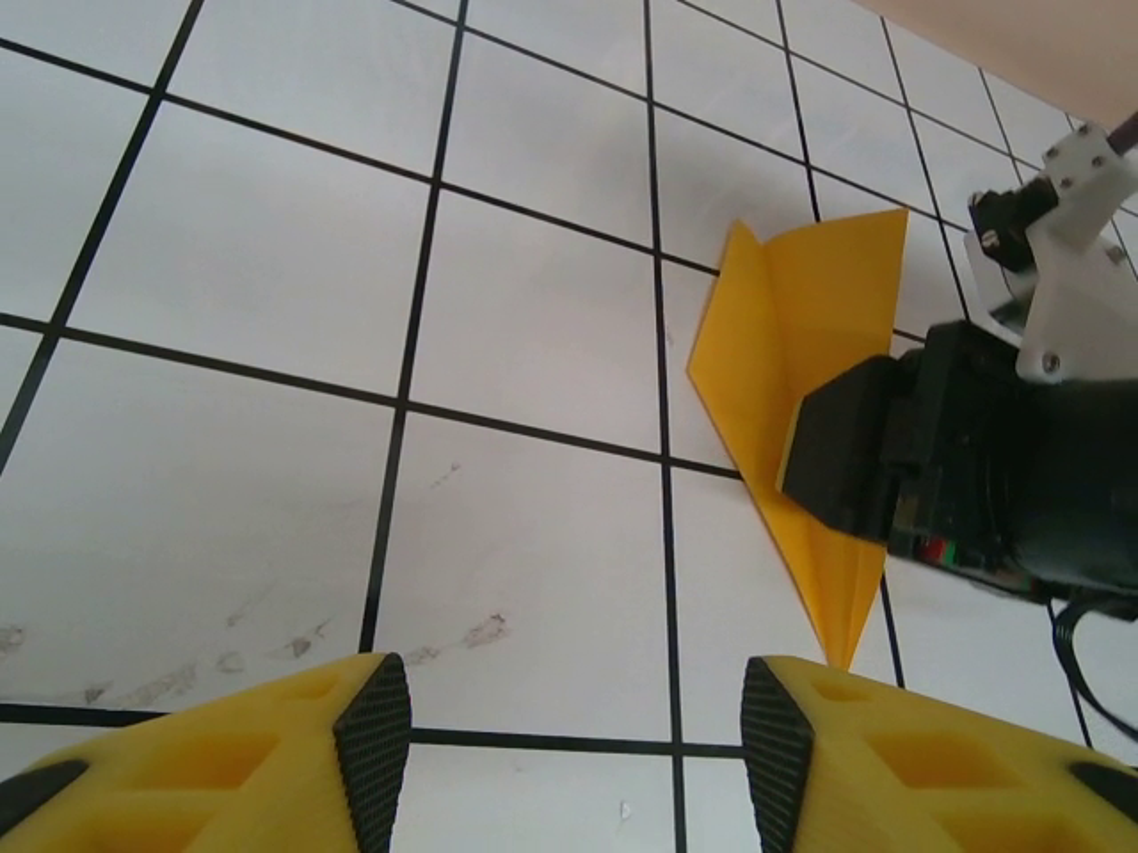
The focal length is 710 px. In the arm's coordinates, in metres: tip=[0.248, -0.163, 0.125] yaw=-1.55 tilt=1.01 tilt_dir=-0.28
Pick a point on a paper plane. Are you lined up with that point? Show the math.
Paper plane: at (770, 327)
Where the gripper would land if lowered vertically: (389, 741)
Gap right in the image ~ 0.151 m
Gap up in the image ~ 0.176 m
Image right, in the arm's axes = (cos(yaw), sin(yaw)) = (cos(-1.55), sin(-1.55)) = (0.021, -1.000)
Image up, in the arm's axes = (-sin(yaw), cos(yaw)) = (1.000, 0.021)
Move = gap right * image right + gap up * image up = 0.151 * (0.021, -1.000) + 0.176 * (1.000, 0.021) = (0.179, -0.147) m
New position = tip + move = (0.248, -0.163) + (0.179, -0.147) = (0.427, -0.310) m
Distance to move = sqrt(0.179**2 + (-0.147)**2) = 0.232 m
Lined up (within 0.02 m)? 0.232 >= 0.02, so no
